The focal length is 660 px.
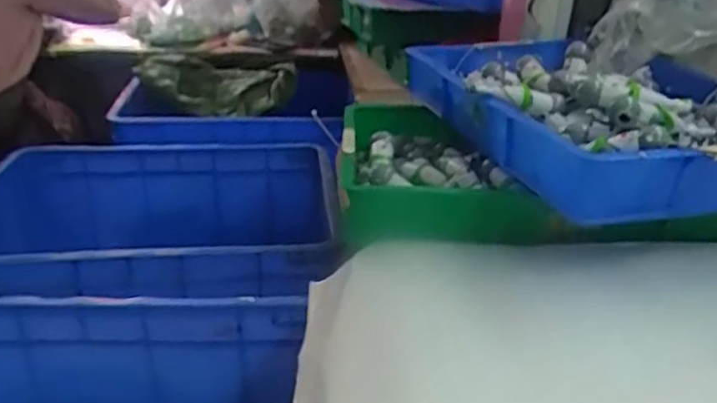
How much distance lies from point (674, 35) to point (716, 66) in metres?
0.073

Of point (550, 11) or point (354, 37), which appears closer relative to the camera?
point (550, 11)

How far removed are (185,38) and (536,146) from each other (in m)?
1.487

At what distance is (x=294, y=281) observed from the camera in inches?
37.61

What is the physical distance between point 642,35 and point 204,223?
891 millimetres

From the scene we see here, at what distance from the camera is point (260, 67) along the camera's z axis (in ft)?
6.274

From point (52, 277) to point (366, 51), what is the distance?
4.103 feet

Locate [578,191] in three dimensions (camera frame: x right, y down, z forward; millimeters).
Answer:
(232, -11, 696)

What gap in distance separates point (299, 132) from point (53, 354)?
78.1cm

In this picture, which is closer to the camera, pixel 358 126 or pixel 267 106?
pixel 358 126

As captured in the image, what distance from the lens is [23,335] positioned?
0.762 metres

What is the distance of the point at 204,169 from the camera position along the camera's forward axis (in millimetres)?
1337

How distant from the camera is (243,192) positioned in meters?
1.386

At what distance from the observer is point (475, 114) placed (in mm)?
889

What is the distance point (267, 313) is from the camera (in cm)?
76.2

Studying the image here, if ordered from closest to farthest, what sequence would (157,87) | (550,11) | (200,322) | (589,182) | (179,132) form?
1. (589,182)
2. (200,322)
3. (550,11)
4. (179,132)
5. (157,87)

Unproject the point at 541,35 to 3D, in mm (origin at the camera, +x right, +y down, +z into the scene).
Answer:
(338, -306, 1230)

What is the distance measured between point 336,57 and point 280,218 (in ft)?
2.699

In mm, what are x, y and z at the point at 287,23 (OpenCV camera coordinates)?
(-232, -581, 2207)

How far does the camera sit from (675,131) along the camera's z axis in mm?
770

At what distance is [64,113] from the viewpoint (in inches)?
62.90

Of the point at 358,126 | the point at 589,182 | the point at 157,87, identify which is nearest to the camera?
the point at 589,182
